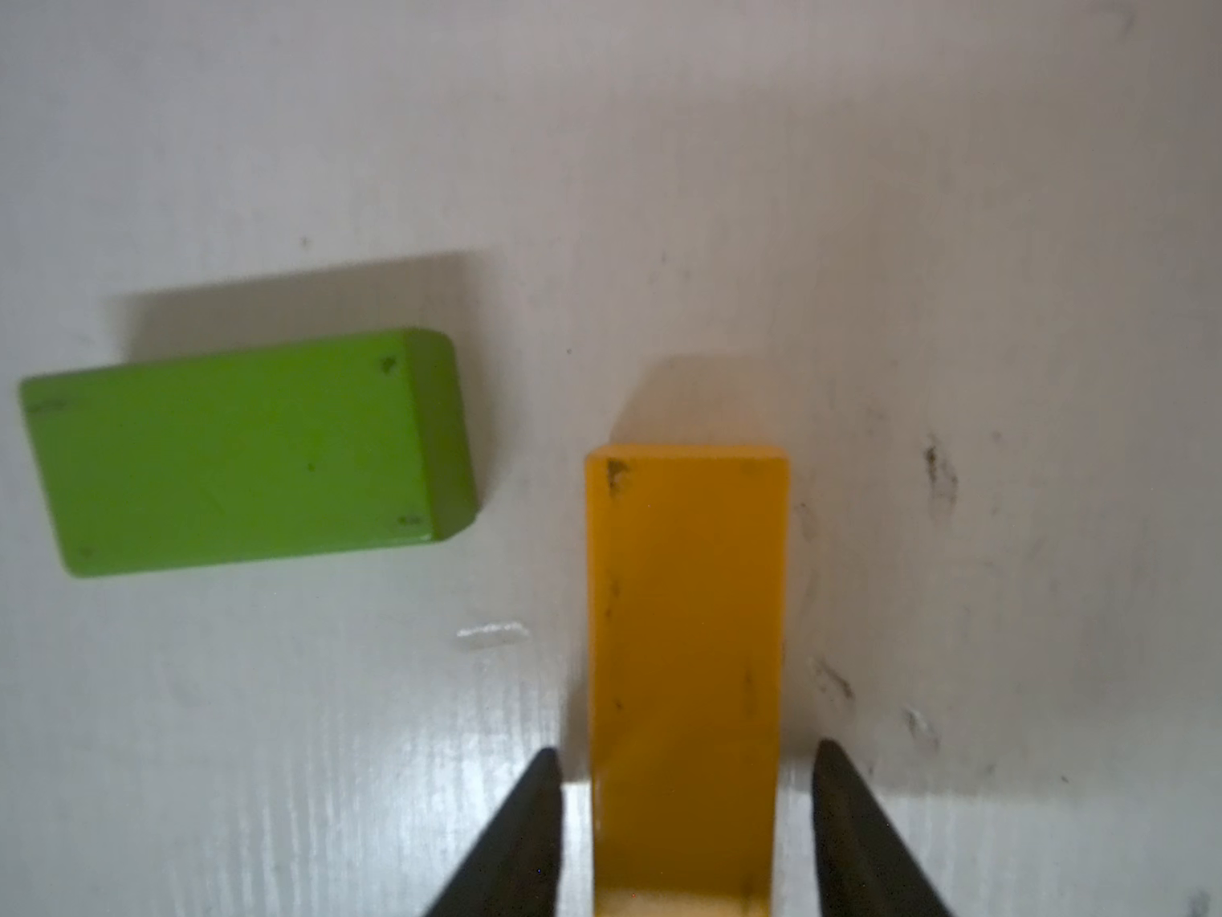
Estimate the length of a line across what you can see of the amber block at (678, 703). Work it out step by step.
Actual size ≈ 2.6 cm
Endpoints: (588, 703), (779, 703)
Apparent size = 779 - 588 = 191 px
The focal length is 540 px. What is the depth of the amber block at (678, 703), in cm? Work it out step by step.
Distance from the camera = focal length * actual size / apparent size = 540 * 2.6 / 191 = 7.4 cm
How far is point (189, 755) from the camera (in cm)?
9.9
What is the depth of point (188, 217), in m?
0.084
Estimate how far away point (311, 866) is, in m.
0.102
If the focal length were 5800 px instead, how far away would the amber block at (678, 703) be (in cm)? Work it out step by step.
Distance from the camera = focal length * actual size / apparent size = 5800 * 2.6 / 191 = 79.0 cm
